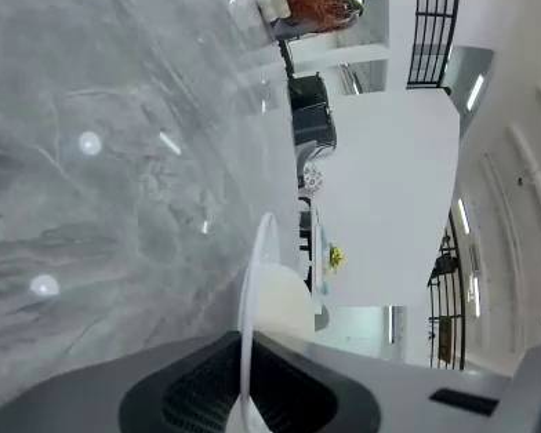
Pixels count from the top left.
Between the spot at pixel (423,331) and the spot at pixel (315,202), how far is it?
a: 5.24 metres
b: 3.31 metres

b: 3.31 metres

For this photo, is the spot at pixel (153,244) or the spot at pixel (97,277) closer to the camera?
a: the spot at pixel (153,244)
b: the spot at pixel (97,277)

b: the spot at pixel (97,277)

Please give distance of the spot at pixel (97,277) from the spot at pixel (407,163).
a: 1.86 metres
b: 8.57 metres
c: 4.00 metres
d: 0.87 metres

c: 4.00 metres

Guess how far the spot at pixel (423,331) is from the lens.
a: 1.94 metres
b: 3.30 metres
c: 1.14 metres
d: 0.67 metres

b: 3.30 metres

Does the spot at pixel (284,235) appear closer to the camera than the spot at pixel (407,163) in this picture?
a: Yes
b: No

a: Yes

